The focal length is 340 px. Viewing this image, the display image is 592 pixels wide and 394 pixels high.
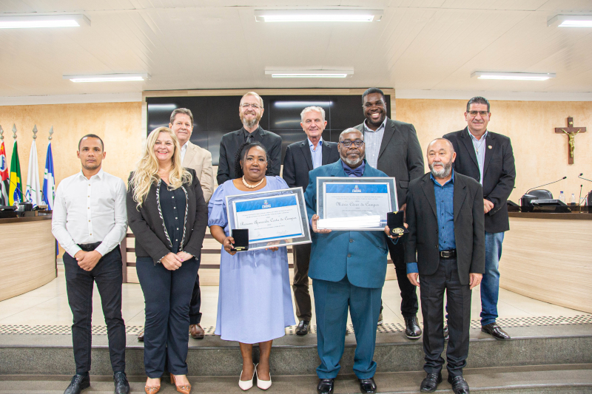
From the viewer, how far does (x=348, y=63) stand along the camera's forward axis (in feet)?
20.5

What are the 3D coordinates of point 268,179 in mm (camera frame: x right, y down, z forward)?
(-183, -116, 2305)

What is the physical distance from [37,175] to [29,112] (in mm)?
1921

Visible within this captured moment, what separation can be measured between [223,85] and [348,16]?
11.7 ft

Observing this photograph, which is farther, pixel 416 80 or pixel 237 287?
pixel 416 80

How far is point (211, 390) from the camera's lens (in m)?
2.31

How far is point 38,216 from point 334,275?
4569 millimetres

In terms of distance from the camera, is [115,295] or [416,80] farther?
[416,80]

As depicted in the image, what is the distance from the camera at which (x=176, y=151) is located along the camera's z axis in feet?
7.42

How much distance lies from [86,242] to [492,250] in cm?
292

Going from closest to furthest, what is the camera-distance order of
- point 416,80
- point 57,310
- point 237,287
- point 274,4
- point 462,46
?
point 237,287 < point 57,310 < point 274,4 < point 462,46 < point 416,80

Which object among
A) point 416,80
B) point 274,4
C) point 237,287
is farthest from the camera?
point 416,80

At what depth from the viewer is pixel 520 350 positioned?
2615mm

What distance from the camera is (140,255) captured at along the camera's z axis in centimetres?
210

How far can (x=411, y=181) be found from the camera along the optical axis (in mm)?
2375

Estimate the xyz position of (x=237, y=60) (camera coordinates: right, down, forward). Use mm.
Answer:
(-1029, -2425, 6016)

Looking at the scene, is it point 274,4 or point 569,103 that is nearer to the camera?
point 274,4

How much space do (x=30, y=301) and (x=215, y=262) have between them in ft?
6.99

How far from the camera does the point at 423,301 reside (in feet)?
7.36

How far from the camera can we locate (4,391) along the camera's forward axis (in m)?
2.34

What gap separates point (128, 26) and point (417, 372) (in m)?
5.47

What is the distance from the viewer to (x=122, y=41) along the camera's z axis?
5.26 metres

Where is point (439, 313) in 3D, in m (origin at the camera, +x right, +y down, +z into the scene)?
(0.94, 0.76, 2.21)
